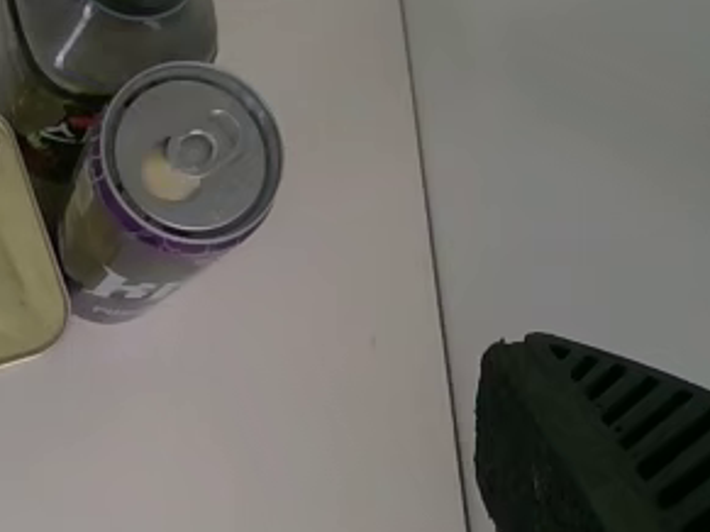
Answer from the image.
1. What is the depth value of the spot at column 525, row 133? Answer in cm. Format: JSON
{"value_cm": 41.6}
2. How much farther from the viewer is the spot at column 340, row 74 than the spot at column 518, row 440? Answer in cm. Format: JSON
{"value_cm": 37.1}
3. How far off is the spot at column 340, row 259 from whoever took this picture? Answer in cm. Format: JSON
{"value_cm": 45.5}
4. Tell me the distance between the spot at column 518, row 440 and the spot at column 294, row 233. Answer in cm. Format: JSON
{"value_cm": 34.8}
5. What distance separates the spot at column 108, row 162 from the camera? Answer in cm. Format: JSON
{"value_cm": 26.8}
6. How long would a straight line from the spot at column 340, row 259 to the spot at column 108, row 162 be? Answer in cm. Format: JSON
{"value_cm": 19.9}
